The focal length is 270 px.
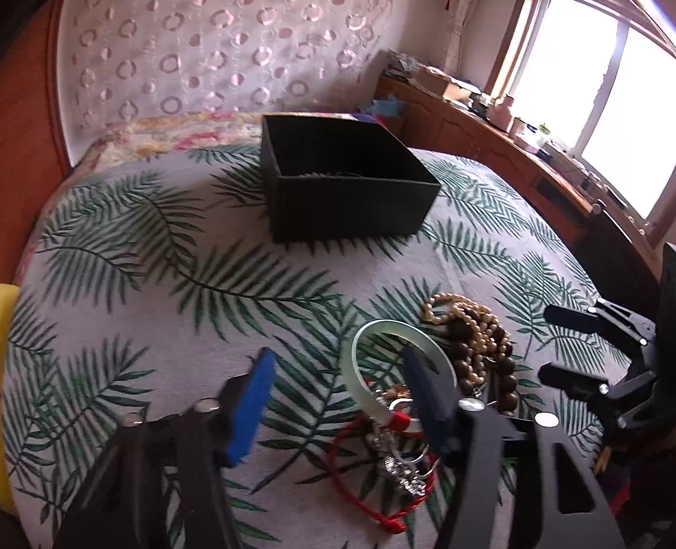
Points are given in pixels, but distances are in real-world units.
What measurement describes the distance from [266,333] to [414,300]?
10.5 cm

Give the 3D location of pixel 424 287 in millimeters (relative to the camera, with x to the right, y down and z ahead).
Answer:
(66, 10, 200)

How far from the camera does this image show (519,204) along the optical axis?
369mm

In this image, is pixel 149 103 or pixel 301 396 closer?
pixel 301 396

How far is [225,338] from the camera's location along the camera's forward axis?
0.467 ft

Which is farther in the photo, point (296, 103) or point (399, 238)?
point (296, 103)

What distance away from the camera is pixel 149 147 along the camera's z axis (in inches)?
30.97

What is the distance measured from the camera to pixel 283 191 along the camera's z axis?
0.161m

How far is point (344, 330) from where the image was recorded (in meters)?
0.163

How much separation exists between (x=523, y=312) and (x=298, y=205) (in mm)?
217

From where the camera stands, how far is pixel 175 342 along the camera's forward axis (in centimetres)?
13.2

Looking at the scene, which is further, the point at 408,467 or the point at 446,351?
the point at 446,351

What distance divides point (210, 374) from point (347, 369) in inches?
2.90

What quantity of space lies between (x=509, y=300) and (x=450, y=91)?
1753mm

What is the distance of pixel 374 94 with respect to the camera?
1.910m

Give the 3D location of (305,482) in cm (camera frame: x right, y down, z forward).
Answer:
(-1.6, 9.9, 10.2)

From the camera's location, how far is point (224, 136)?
94.1 cm

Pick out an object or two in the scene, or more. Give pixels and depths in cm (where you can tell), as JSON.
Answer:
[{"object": "pale green jade bangle", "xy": [376, 353]}, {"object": "open black box", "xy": [340, 182], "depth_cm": 16.8}, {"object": "cluttered wooden cabinet", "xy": [517, 160], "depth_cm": 107.1}]
